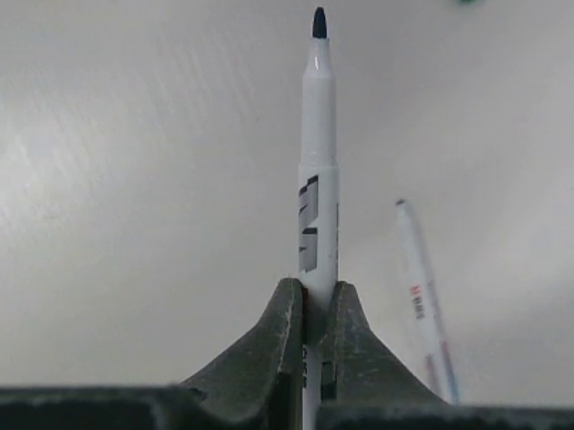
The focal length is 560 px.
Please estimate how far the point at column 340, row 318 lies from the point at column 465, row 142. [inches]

Around 6.5 in

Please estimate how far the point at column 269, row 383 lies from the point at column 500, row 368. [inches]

Around 8.0 in

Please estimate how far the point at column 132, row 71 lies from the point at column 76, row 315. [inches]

Around 4.3 in

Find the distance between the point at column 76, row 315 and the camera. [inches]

Around 9.9 in

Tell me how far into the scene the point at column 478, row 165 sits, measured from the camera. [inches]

Around 9.9 in

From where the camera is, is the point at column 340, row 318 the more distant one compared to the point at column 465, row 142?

No

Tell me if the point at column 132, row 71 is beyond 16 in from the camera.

No

